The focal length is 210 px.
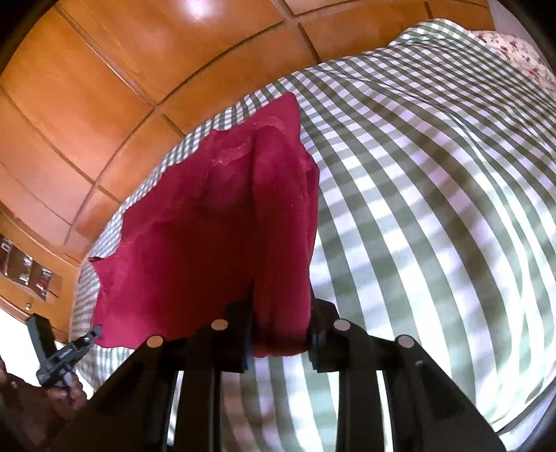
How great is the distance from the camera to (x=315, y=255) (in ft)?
0.533

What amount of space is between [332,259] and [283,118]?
0.602 ft

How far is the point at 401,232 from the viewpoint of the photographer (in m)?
0.136

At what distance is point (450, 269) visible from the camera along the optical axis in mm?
105

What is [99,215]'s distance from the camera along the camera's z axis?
25.05 inches

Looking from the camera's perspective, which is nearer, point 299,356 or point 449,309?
point 449,309

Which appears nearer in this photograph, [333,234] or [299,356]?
[299,356]

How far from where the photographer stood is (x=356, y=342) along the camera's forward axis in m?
0.067

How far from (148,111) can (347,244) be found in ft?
1.859

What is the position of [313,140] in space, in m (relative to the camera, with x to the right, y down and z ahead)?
(0.042, -0.113, 0.234)

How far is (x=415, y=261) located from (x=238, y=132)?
9.79 inches

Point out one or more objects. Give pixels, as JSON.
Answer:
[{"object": "floral pillow", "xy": [514, 52]}]

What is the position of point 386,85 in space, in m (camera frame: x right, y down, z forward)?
(0.156, -0.215, 0.221)

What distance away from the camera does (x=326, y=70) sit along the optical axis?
0.990ft

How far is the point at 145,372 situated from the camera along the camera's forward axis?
0.050m

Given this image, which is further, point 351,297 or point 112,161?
point 112,161

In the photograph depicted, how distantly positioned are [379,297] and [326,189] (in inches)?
4.21

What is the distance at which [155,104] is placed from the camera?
39.8 cm
